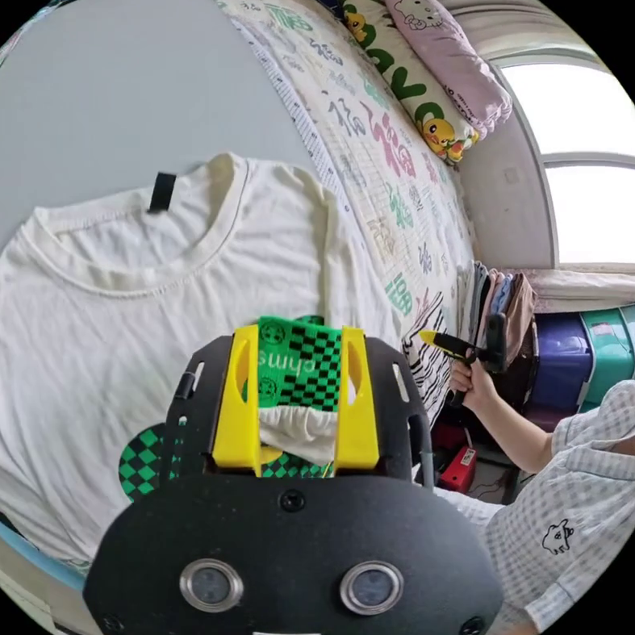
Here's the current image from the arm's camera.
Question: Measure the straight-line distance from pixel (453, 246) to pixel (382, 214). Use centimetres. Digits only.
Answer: 49.1

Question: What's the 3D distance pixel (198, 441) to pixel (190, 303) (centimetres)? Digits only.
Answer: 12.1

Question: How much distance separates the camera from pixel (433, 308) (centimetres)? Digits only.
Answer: 49.8

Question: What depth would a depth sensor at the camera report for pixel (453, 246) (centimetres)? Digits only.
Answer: 68.1

